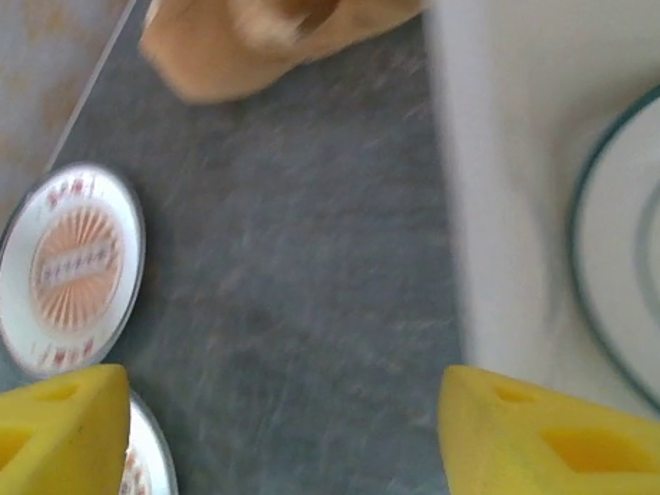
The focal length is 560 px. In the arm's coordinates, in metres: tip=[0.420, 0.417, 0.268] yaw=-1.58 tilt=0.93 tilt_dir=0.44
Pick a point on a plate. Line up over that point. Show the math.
Plate: pixel (654, 201)
Where the gripper would land: (518, 386)
Offset right in the image ~ 0.075 m
Offset up in the image ~ 0.078 m
Image right, in the arm's axes = (cos(yaw), sin(yaw)) = (cos(-1.58), sin(-1.58)) = (-0.009, -1.000)
Image up, in the arm's axes = (-sin(yaw), cos(yaw)) = (1.000, -0.009)
Move = offset right * image right + offset up * image up = 0.075 * (-0.009, -1.000) + 0.078 * (1.000, -0.009) = (0.077, -0.076) m
New position = tip + move = (0.420, 0.417) + (0.077, -0.076) = (0.497, 0.341) m
Length of the move = sqrt(0.077**2 + (-0.076)**2) = 0.108 m
Lined up before the move (within 0.02 m)? 0.108 >= 0.02, so no
